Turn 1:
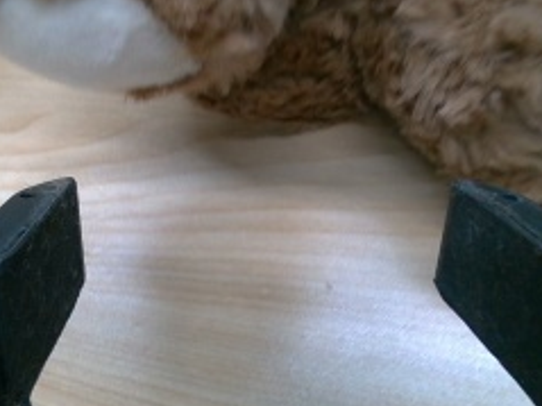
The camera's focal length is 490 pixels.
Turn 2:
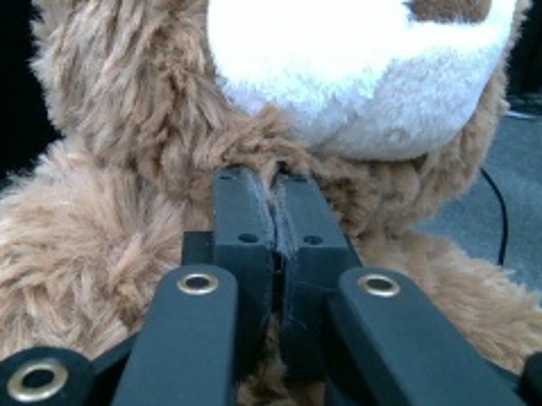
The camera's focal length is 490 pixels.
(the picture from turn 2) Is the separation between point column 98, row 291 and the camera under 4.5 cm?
no
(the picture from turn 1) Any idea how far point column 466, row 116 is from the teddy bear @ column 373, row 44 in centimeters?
around 4.3 cm
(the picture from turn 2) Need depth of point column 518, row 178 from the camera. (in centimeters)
around 155.6 cm
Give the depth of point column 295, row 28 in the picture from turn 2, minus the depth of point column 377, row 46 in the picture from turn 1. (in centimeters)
-5.3 cm
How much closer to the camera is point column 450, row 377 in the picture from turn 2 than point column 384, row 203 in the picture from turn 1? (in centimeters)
12.1 cm
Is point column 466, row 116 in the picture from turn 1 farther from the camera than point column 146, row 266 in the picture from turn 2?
yes
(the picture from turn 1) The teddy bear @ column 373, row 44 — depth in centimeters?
around 16.0 cm
